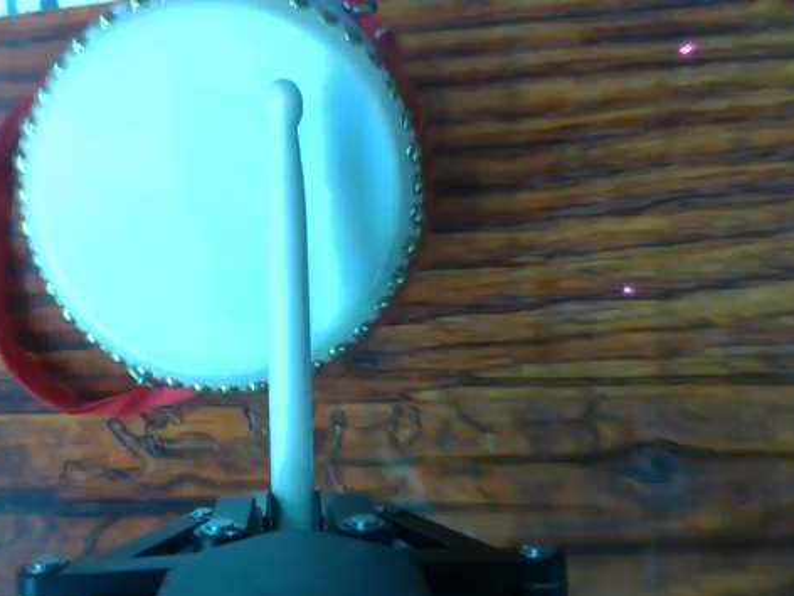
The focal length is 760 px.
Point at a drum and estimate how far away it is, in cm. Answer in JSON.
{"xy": [142, 154], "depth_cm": 29.7}
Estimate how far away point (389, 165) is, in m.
0.295
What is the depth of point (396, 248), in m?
0.302
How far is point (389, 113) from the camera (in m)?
0.294
